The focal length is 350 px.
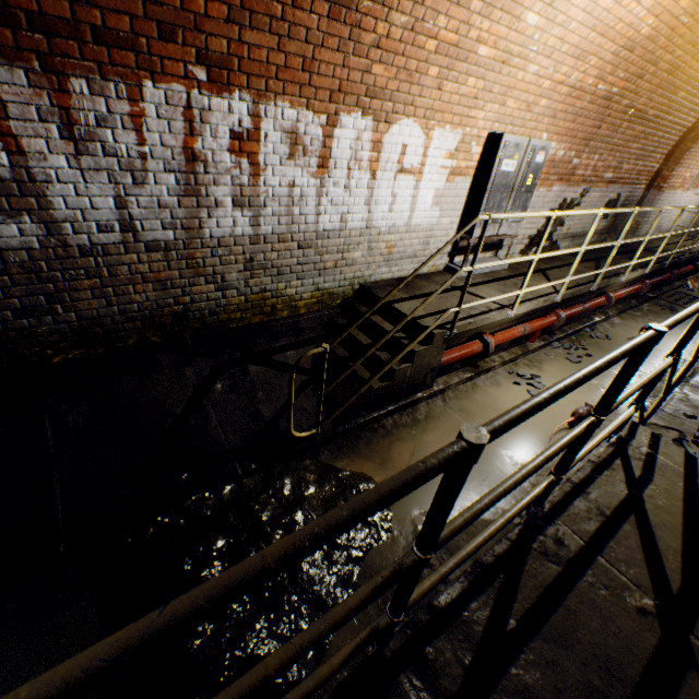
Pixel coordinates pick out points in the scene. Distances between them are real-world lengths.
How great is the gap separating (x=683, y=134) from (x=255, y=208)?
33.1 ft

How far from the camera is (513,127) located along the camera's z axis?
479 cm

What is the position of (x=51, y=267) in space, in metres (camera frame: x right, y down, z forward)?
(-2.34, -0.65, 2.75)

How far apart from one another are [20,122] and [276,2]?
1.94 metres

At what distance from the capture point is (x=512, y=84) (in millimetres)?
4262

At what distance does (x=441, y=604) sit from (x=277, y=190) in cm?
349

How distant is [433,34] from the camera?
3.30 m

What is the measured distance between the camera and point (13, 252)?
2574 millimetres

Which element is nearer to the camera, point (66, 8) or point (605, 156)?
point (66, 8)

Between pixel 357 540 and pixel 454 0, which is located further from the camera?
pixel 454 0

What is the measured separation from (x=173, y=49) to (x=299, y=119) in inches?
42.6

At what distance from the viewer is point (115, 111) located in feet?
8.12

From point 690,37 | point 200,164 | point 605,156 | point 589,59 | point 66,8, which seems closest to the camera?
point 66,8

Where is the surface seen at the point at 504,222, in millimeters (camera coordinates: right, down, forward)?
(2389, -1967, 5402)

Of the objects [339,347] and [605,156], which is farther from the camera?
[605,156]

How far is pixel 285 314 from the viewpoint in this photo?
429cm

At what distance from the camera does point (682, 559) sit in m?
1.96

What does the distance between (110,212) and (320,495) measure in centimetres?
288

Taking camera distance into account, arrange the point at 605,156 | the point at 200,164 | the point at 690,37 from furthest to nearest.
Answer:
the point at 605,156
the point at 690,37
the point at 200,164

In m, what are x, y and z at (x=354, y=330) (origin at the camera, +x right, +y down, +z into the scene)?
(0.06, -0.24, 4.35)

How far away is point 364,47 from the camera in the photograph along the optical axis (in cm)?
309

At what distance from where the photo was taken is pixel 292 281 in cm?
410

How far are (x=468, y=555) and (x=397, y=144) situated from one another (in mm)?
3995
